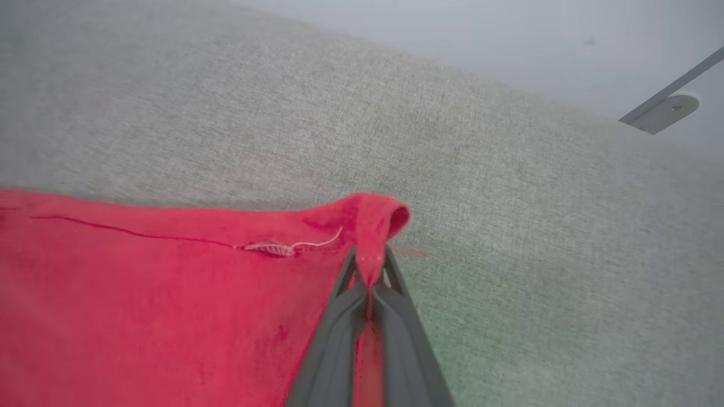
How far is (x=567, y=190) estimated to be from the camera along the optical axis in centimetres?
19.0

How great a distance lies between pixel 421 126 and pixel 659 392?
0.22 m

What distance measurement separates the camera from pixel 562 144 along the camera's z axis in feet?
0.67

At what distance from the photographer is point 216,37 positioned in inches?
8.31

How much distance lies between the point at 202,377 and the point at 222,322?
24mm

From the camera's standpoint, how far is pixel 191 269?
145 mm

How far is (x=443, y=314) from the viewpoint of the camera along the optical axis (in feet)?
0.51

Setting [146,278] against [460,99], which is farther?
[460,99]

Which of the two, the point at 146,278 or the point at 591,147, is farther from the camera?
the point at 591,147

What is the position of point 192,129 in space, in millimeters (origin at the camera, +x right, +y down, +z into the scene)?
(-110, -48, 178)

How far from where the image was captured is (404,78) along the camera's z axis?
8.19 inches

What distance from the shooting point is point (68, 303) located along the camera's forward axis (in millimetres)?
135

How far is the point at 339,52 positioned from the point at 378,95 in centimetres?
5.0

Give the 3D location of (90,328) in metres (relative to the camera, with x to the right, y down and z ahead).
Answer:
(-0.134, 0.061, 0.132)

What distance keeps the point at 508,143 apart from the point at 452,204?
0.221 feet

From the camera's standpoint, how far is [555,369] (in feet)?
0.50

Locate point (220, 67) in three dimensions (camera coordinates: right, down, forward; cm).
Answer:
(-10.2, -9.9, 19.9)

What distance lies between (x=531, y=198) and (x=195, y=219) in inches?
8.15

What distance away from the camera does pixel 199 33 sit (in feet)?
0.69
